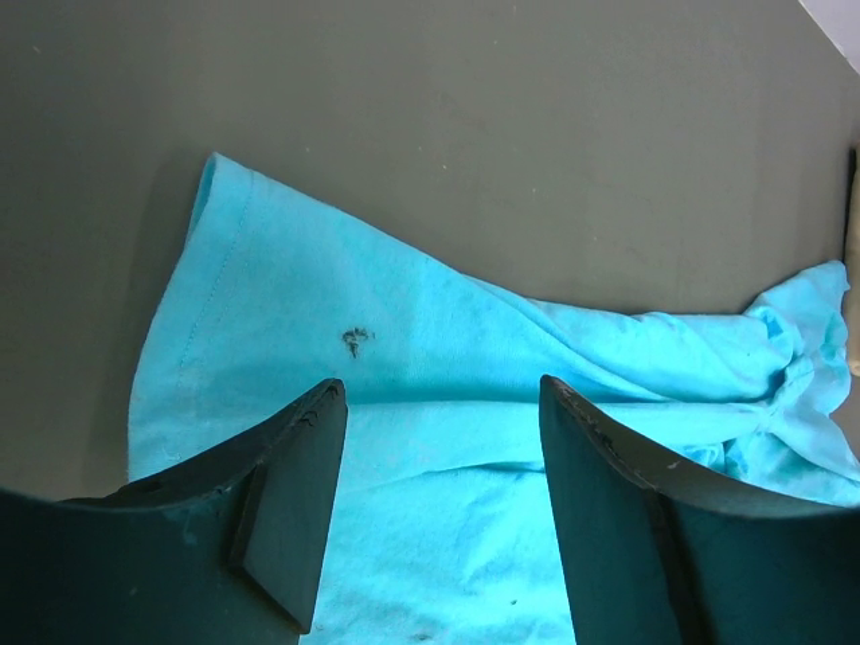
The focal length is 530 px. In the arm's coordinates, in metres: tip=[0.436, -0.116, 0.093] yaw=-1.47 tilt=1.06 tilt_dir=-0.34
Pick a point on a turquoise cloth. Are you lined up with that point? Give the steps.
Turquoise cloth: at (288, 296)
Spot straight below the gripper: (331, 378)
Error right in the picture ≈ -0.022 m
Error up in the picture ≈ 0.030 m
Picture right, in the arm's axes = (cos(yaw), sin(yaw)) = (cos(-1.47), sin(-1.47)) = (0.101, -0.995)
Picture up, in the arm's axes = (-sin(yaw), cos(yaw)) = (0.995, 0.101)
Move = error right × picture right + error up × picture up = -0.022 × (0.101, -0.995) + 0.030 × (0.995, 0.101) = (0.028, 0.025) m
Goal = tip + move = (0.436, -0.116) + (0.028, 0.025) = (0.464, -0.091) m
Length of the move = √(0.028² + 0.025²) = 0.038 m
Lined up (within 0.02 m)? 0.038 ≥ 0.02, so no
